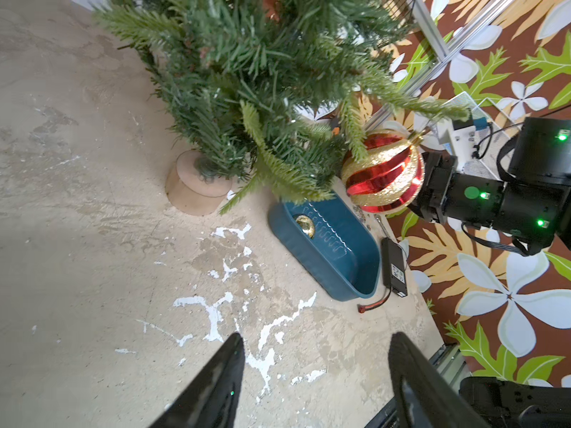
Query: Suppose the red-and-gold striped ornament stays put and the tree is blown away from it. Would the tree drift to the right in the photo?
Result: No
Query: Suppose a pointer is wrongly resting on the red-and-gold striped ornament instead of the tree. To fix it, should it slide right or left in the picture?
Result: Left
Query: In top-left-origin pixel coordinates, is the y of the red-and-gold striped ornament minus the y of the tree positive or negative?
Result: Positive
